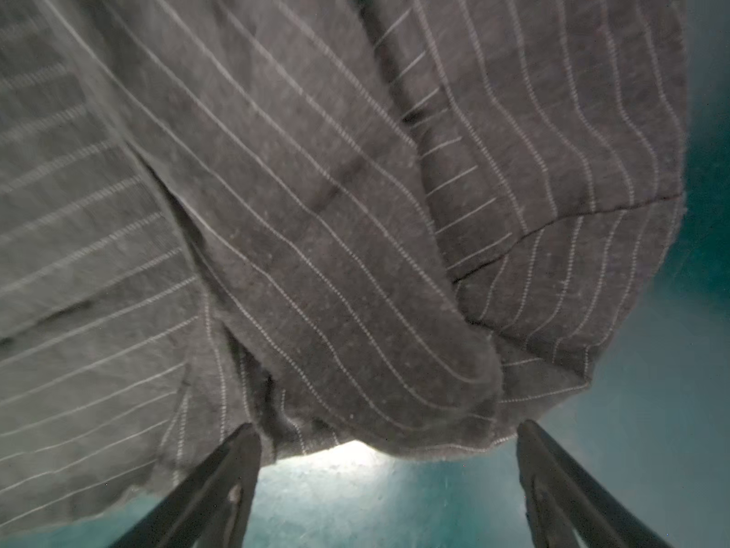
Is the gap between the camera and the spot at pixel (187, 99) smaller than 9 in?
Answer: yes
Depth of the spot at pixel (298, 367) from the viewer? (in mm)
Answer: 112
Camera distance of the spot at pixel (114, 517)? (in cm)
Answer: 13.2
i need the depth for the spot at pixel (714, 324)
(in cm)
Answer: 11.9
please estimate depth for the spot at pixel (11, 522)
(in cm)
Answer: 12.7
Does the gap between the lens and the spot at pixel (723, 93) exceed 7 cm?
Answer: yes
